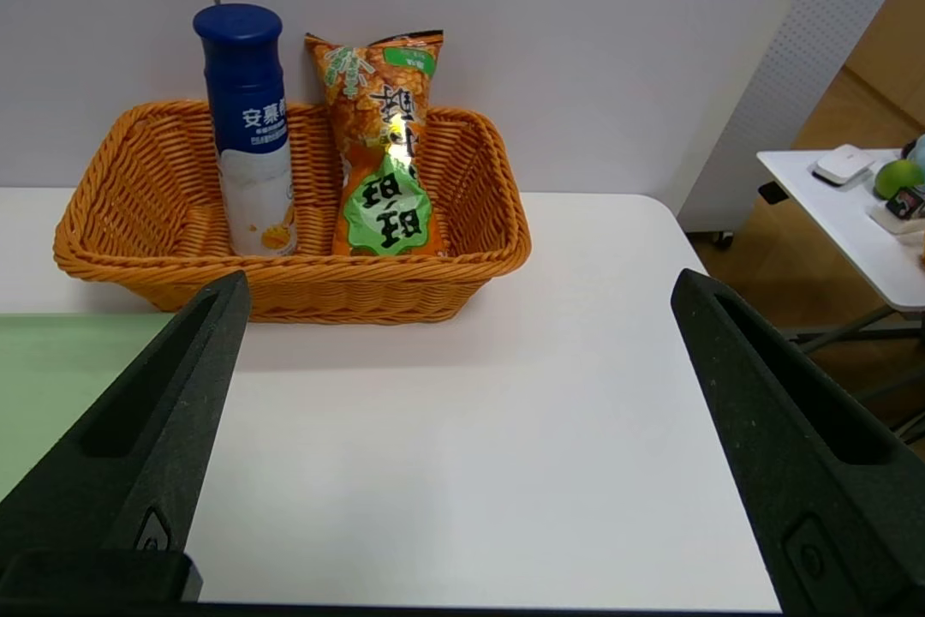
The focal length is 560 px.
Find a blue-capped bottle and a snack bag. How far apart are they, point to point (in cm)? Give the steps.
Blue-capped bottle: pixel (237, 28), depth: about 30.5 cm
Snack bag: pixel (374, 75), depth: about 38.6 cm
Gap across the image: about 7.1 cm
Depth gap = 38.6 - 30.5 = 8.1 cm
Total distance = sqrt(gap across the image^2 + depth gap^2) = sqrt(7.1^2 + 8.1^2) = 10.8 cm
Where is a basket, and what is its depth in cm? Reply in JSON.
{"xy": [142, 230], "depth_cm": 41.2}
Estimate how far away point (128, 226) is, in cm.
39.7
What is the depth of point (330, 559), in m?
0.299
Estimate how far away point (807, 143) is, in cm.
216.0
